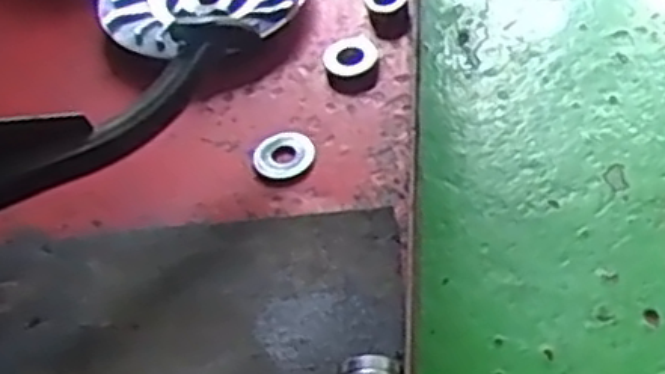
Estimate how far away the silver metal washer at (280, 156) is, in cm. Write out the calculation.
Opposite edges: (251, 156), (316, 156)
Physical size ~ 3.1 cm
Size in pixels = 316 - 251 = 65 px
Focal length ~ 920 px
Depth = focal length * physical size / size in pixels = 920 * 3.1 / 65 = 43.9 cm
